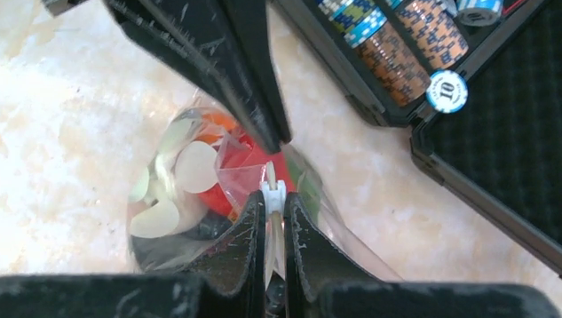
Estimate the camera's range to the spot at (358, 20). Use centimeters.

30.9cm, roughly.

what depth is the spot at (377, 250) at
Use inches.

Looks like 16.1in.

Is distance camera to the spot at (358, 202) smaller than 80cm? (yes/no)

Yes.

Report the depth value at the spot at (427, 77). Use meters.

Around 0.333m.

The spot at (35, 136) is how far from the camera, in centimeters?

It's roughly 31.4cm from the lens.

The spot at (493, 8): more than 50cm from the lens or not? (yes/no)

No.

